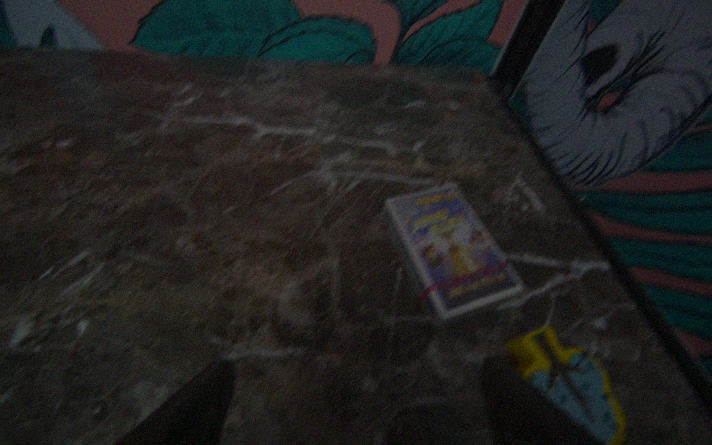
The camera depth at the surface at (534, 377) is 133 mm.
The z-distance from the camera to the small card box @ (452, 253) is 166 mm.
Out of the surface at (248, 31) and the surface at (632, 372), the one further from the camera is the surface at (248, 31).
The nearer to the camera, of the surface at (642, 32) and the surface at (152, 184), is the surface at (152, 184).
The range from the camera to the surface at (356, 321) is 157 mm.
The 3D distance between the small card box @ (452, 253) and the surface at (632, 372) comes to 124 mm.
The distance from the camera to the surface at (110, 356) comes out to 138 mm.
